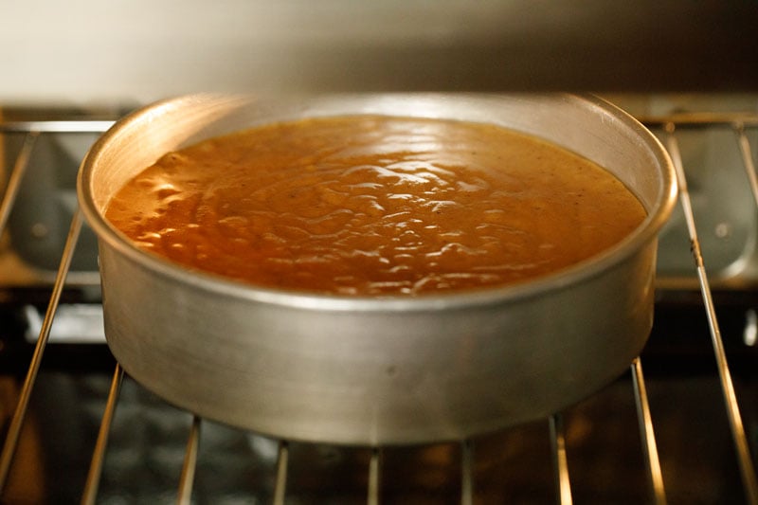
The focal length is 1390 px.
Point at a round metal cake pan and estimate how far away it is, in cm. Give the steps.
Location: (376, 335)
Edges: (106, 302), (651, 288)
Span in the image = sqrt((651 - 106)**2 + (302 - 288)**2) = 545 px
Physical span ~ 22.4 cm
Depth = focal length * physical span / span in the image = 1390 * 22.4 / 545 = 57.1 cm
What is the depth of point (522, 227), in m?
0.691
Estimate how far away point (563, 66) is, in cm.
47.1
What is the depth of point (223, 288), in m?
0.546
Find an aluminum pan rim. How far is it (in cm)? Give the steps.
Location: (370, 301)
Edges: (91, 225), (655, 235)
Span in the image = sqrt((655 - 91)**2 + (235 - 225)**2) = 564 px
Physical span ~ 22.7 cm
Depth = focal length * physical span / span in the image = 1390 * 22.7 / 564 = 55.9 cm
